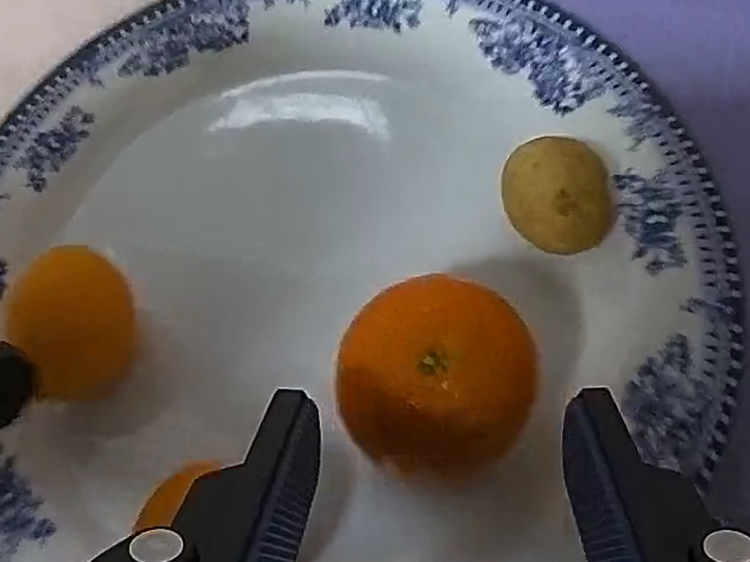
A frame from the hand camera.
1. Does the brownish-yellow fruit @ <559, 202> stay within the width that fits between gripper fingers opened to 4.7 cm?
yes
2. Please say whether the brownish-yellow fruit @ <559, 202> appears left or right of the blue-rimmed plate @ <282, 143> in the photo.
right
